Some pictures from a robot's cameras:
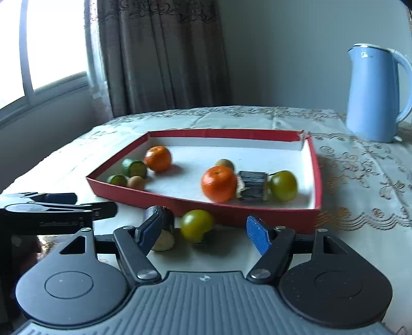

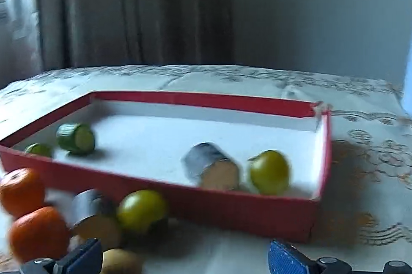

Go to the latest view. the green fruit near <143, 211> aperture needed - 3.3 centimeters
